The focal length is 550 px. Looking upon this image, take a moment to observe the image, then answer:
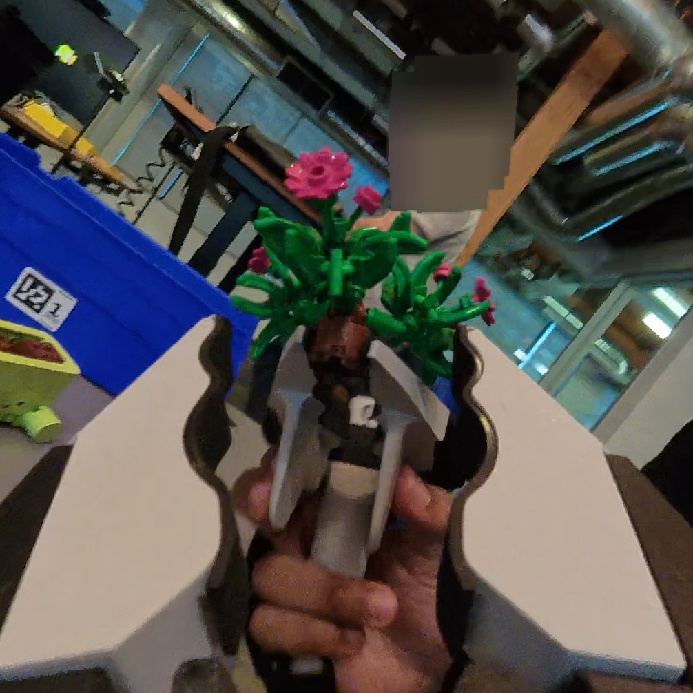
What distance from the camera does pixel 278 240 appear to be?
0.471ft

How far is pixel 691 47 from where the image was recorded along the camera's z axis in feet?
8.178

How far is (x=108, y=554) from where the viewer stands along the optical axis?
7.2cm

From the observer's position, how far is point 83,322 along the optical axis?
16.24 inches

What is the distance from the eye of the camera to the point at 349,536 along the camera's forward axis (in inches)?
9.27

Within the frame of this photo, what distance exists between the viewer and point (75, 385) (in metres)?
0.396

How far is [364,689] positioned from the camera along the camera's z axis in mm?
222
